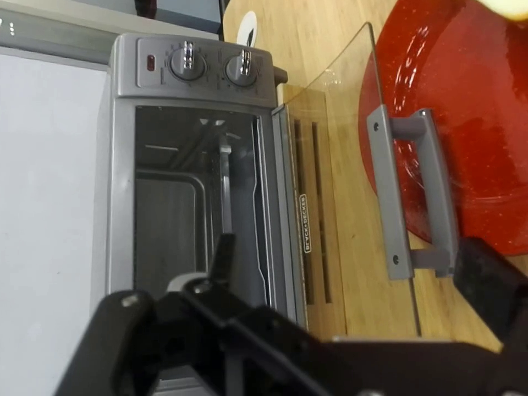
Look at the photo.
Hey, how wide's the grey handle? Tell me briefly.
Maybe 5.4 centimetres.
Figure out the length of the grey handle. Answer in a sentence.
I'd say 11.7 centimetres.
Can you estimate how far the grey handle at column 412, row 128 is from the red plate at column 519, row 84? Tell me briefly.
Roughly 7.7 centimetres in a straight line.
